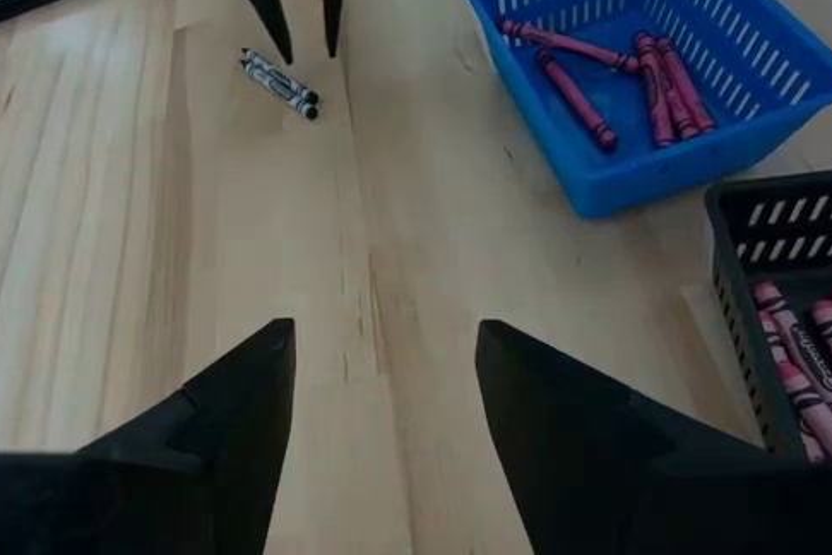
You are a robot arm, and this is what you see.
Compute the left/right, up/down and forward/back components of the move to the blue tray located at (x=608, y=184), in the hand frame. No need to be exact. 104mm to the right, then 2mm up, then 136mm forward
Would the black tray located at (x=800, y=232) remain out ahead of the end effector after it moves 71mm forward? yes
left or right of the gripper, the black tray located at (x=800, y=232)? right
